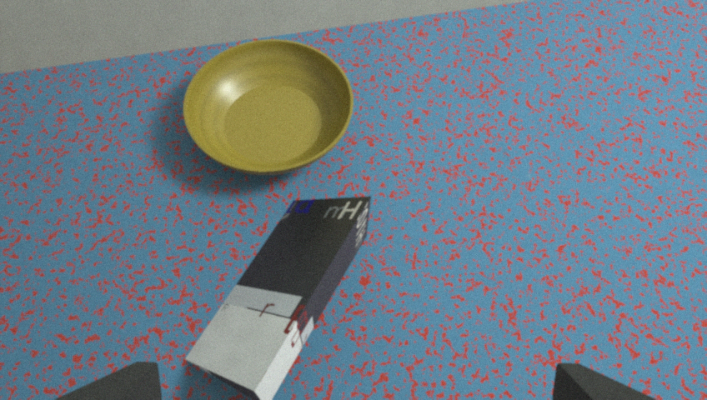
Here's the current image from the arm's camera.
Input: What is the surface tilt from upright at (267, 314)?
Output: Approximately 46°
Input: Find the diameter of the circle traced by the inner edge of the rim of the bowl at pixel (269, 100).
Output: Approximately 8.4 centimetres
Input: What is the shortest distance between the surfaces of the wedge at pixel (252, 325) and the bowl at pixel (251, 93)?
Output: Approximately 1.5 centimetres
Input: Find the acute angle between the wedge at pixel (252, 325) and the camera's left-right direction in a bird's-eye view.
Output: Approximately 62°
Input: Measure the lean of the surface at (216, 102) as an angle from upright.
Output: Approximately 52°
